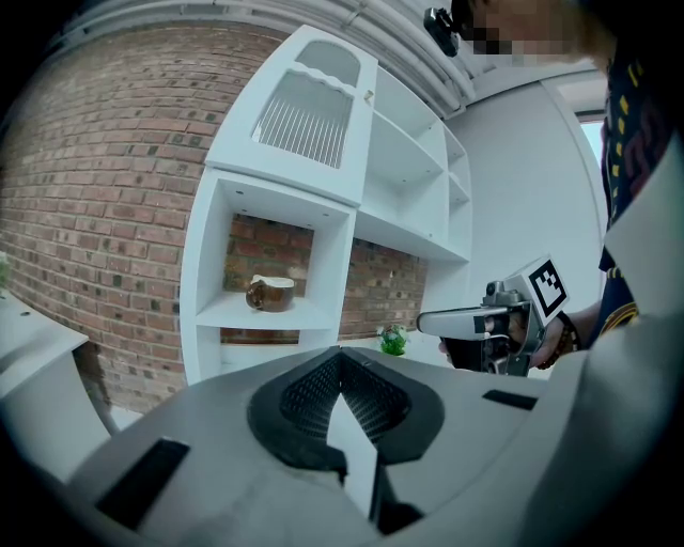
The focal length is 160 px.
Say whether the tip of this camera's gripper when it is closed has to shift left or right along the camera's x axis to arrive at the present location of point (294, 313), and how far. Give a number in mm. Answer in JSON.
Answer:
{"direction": "left", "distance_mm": 115}

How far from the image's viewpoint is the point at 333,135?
0.972 ft

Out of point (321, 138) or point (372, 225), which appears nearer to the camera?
point (321, 138)

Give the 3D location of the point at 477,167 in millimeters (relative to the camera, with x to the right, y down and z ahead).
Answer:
(755, -584, 657)

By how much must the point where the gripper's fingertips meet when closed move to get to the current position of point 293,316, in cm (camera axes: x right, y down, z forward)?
(-11.1, 4.3, 21.3)

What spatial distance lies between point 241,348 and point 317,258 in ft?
1.270

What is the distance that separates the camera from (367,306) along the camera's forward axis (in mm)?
796

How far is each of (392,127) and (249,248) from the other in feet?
2.012

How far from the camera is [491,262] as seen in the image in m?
0.605

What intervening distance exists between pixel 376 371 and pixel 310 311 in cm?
32.7

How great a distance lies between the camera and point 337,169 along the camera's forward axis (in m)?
0.292

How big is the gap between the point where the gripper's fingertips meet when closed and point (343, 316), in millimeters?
638

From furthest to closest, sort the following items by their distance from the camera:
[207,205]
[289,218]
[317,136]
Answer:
[289,218] → [317,136] → [207,205]

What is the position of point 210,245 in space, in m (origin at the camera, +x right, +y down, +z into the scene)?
(-0.250, -0.048, 0.253)

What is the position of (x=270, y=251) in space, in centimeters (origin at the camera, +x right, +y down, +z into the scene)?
(-25.7, -6.9, 54.6)

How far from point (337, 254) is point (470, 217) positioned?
2.585 ft

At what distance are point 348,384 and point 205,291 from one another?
0.317m

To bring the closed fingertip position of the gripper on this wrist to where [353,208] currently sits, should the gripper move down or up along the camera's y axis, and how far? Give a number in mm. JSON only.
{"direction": "up", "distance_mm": 186}

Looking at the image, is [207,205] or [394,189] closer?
[207,205]

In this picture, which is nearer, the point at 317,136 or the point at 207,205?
the point at 207,205

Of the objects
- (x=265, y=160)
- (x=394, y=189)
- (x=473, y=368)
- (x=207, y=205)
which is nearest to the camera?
(x=473, y=368)

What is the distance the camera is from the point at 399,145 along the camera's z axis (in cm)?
46.6

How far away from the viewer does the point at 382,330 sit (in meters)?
0.599

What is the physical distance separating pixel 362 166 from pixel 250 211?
303mm

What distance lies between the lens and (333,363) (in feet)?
0.307

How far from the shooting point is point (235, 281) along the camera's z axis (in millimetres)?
494

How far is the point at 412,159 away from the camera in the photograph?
0.523 meters
